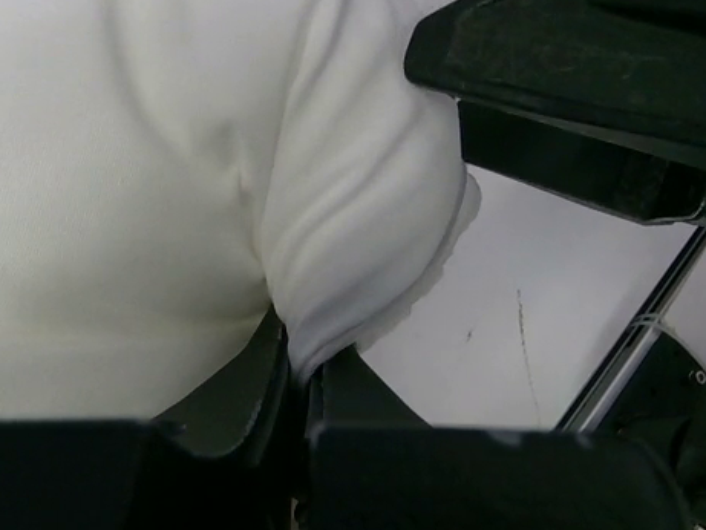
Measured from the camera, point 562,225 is 0.483 m away.
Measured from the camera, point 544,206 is 0.481 m away.
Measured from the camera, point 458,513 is 0.032 m away.
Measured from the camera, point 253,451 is 0.066 m away.
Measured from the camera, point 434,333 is 0.424 m away.
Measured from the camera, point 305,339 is 0.113 m away.
